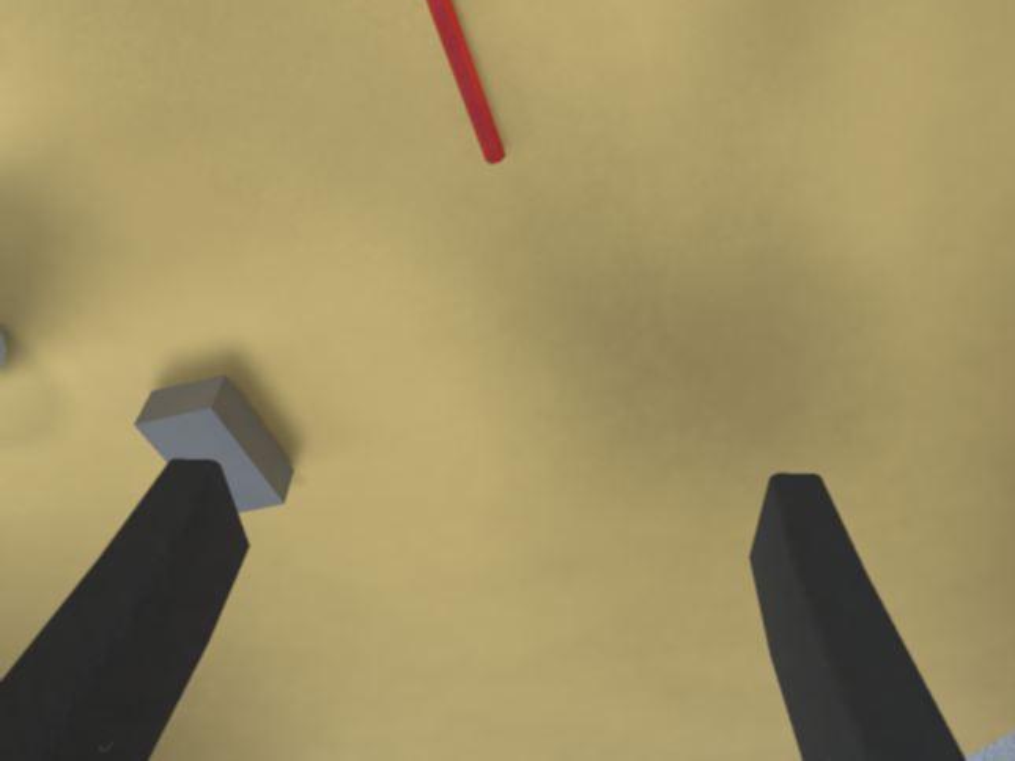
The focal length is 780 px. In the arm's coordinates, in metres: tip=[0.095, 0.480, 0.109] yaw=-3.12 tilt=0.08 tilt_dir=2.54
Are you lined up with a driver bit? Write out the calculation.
Driver bit: pixel (450, 35)
Going straight down, the gripper lands at: (509, 68)
Offset right in the picture ≈ -0.019 m
Offset up in the picture ≈ 0.013 m
Picture right, in the arm's axes = (cos(yaw), sin(yaw)) = (cos(-3.12), sin(-3.12)) = (-1.000, -0.022)
Picture up, in the arm's axes = (-sin(yaw), cos(yaw)) = (0.022, -1.000)
Move = offset right · picture right + offset up · picture up = -0.019 · (-1.000, -0.022) + 0.013 · (0.022, -1.000) = (0.019, -0.013) m
Target = tip + move = (0.095, 0.480) + (0.019, -0.013) = (0.114, 0.467) m
Length of the move = √(0.019² + (-0.013)²) = 0.023 m
Lined up (within 0.02 m)? 0.023 ≥ 0.02, so no
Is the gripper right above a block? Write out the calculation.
Block: pixel (219, 436)
Going straight down, the gripper lands at: (509, 68)
Offset right in the picture ≈ -0.128 m
Offset up in the picture ≈ -0.151 m
Picture right, in the arm's axes = (cos(yaw), sin(yaw)) = (cos(-3.12), sin(-3.12)) = (-1.000, -0.022)
Picture up, in the arm's axes = (-sin(yaw), cos(yaw)) = (0.022, -1.000)
Move = offset right · picture right + offset up · picture up = -0.128 · (-1.000, -0.022) + (-0.151) · (0.022, -1.000) = (0.125, 0.154) m
Target = tip + move = (0.095, 0.480) + (0.125, 0.154) = (0.220, 0.634) m
Length of the move = √(0.125² + 0.154²) = 0.198 m
Lined up (within 0.02 m)? 0.198 ≥ 0.02, so no
